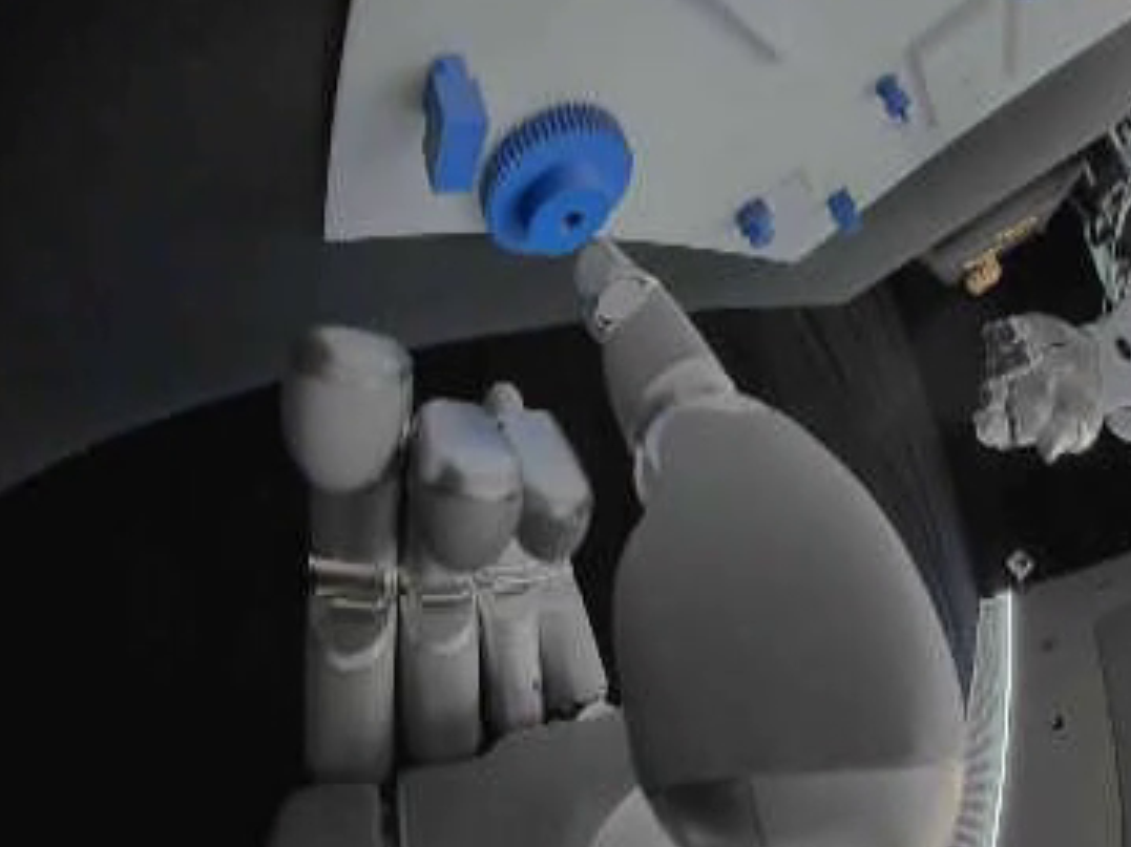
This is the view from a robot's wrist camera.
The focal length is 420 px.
Prompt: For a two-finger grasp, how wide is the toothed blue gear? No need to be exact.
Response: 57 mm

Prompt: Of the blue block at (452,105) and the toothed blue gear, which is a longer way from the camera?
Response: The toothed blue gear

